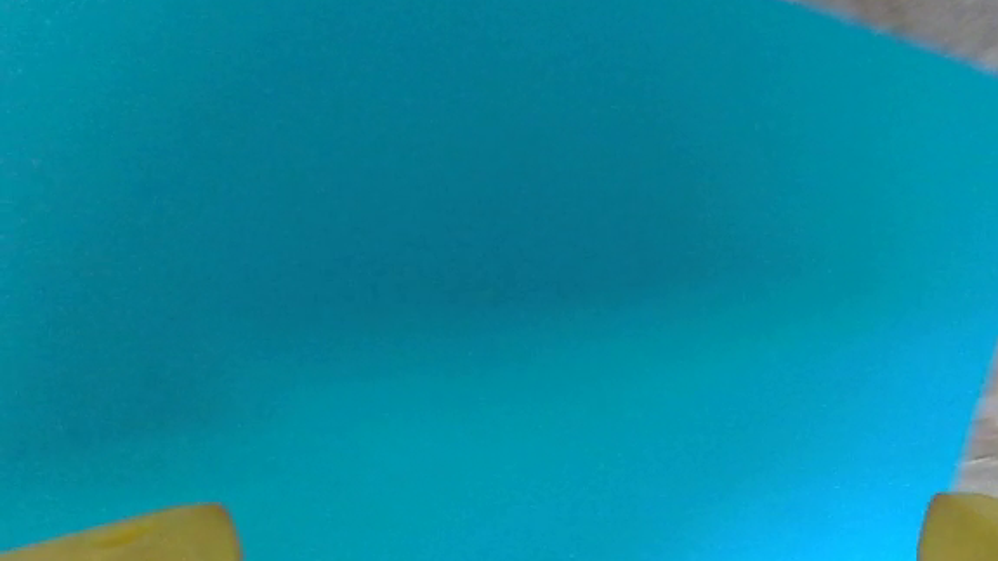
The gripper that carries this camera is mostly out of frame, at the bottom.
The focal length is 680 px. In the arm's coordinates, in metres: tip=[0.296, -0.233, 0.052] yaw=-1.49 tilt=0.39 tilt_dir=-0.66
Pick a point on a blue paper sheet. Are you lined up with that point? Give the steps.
Blue paper sheet: pixel (558, 275)
Spot straight below the gripper: (522, 438)
Offset right in the picture ≈ 0.006 m
Offset up in the picture ≈ 0.031 m
Picture right, in the arm's axes = (cos(yaw), sin(yaw)) = (cos(-1.49), sin(-1.49)) = (0.081, -0.997)
Picture up, in the arm's axes = (-sin(yaw), cos(yaw)) = (0.997, 0.081)
Move = offset right × picture right + offset up × picture up = 0.006 × (0.081, -0.997) + 0.031 × (0.997, 0.081) = (0.031, -0.003) m
Goal = tip + move = (0.296, -0.233) + (0.031, -0.003) = (0.327, -0.236) m
Distance to move = √(0.031² + (-0.003)²) = 0.031 m
Lined up (within 0.02 m)? 0.031 ≥ 0.02, so no
